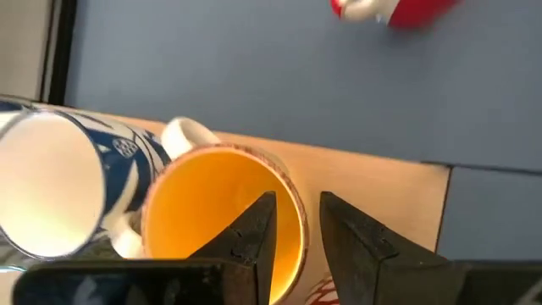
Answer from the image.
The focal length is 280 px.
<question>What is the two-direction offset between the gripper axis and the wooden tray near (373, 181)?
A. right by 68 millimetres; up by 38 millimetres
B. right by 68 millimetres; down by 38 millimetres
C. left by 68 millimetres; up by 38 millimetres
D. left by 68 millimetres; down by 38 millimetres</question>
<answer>B</answer>
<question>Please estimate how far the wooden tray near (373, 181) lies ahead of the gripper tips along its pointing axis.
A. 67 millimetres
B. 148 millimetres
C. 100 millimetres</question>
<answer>C</answer>
